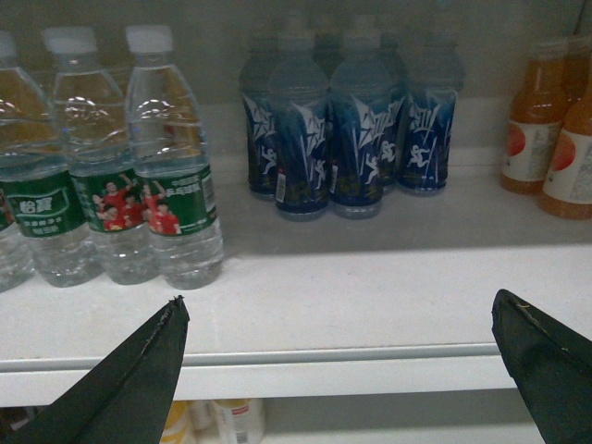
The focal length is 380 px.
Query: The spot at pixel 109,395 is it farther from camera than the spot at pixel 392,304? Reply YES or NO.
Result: NO
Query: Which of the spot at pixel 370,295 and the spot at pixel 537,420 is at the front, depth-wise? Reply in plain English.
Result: Between the spot at pixel 370,295 and the spot at pixel 537,420, the lens is nearest to the spot at pixel 537,420.
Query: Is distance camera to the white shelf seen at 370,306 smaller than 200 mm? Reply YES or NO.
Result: NO
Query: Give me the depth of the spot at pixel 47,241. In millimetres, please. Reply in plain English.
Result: The estimated depth of the spot at pixel 47,241 from the camera is 333 mm.
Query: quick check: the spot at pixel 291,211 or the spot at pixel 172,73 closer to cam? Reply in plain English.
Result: Checking the spot at pixel 291,211 against the spot at pixel 172,73, the one with less depth is the spot at pixel 172,73.
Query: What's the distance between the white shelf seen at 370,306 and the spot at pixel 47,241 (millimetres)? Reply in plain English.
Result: Straight-line distance, the white shelf seen at 370,306 to the spot at pixel 47,241: 297 mm.
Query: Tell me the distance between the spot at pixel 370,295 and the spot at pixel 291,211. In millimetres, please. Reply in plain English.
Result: The spot at pixel 291,211 lies at a distance from the spot at pixel 370,295 of about 166 mm.
